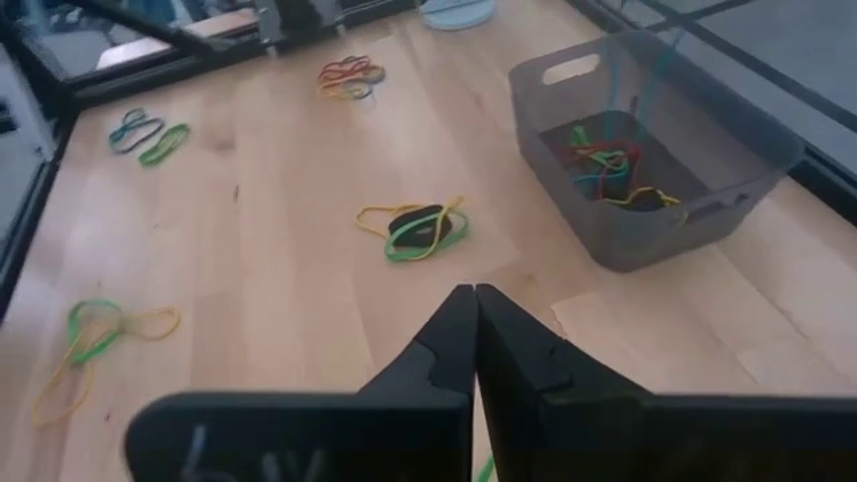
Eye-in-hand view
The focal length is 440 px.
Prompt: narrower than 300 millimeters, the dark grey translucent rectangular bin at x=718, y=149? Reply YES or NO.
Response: YES

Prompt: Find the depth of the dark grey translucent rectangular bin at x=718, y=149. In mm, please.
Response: Around 358 millimeters

